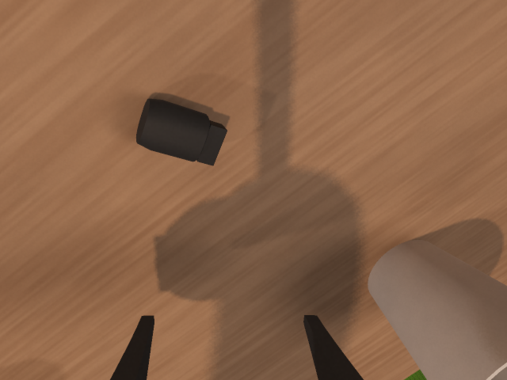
Along the gripper's pointing direction, the plug seen at column 179, row 132 lies ahead of the fingertips by 0.8 centimeters.
Lining up the fingers on the plug seen at column 179, row 132 means moving them 2.1 centimeters to the left and 8.7 centimeters up.
I need to move sideways to line up with the spot at pixel column 26, row 336, and the move is 10.9 centimeters to the left.
In the gripper's forward direction, the gap from the tips to the cup seen at column 457, row 316 measures 0.7 centimeters.
To line the gripper up with the spot at pixel column 186, row 123, it needs to move 1.9 centimeters to the left.
Along the tool axis, the spot at pixel column 474, row 11 sits beyond the tool tip by 5.6 centimeters.
